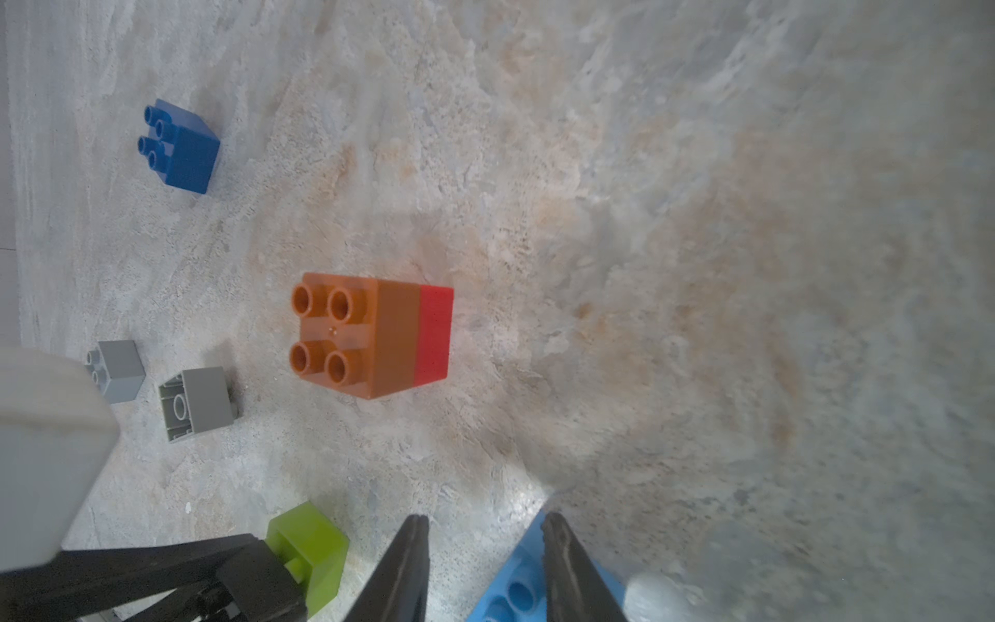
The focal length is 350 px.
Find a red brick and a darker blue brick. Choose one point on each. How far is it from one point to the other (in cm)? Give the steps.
Red brick: at (434, 334), depth ≈ 12.1 cm
Darker blue brick: at (186, 148), depth ≈ 19.3 cm
Offset in the image plane ≈ 17.5 cm
Depth offset = 19.3 - 12.1 = 7.2 cm
Total distance = √(offset in the image plane² + depth offset²) = √(17.5² + 7.2²) = 18.9 cm
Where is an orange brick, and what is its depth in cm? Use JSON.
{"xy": [351, 334], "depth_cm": 10.0}
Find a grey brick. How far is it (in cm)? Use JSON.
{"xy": [121, 372], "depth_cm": 25.5}
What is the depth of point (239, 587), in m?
0.142
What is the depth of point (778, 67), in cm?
8.3
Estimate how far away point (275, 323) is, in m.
0.183
